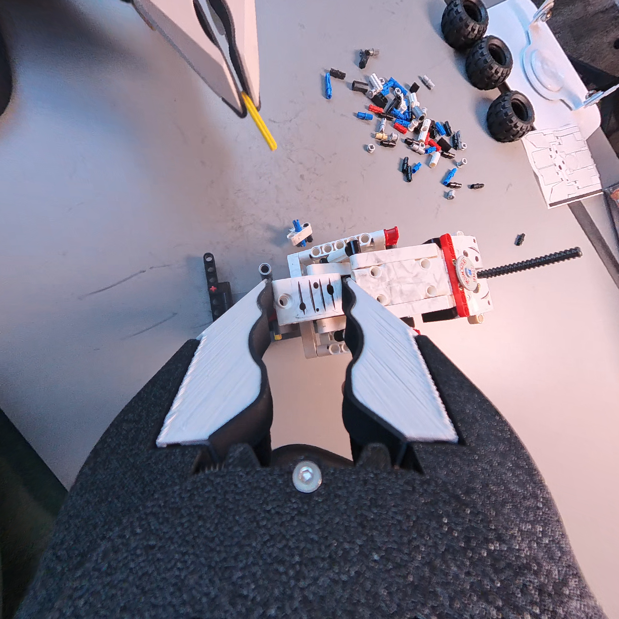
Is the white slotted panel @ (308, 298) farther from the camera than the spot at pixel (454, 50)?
No
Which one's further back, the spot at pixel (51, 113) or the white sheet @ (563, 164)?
white sheet @ (563, 164)
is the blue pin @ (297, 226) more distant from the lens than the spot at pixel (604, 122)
No
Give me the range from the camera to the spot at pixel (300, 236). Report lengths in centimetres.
21.1
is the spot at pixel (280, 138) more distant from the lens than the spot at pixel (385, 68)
No
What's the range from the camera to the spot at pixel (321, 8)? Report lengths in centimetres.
26.8
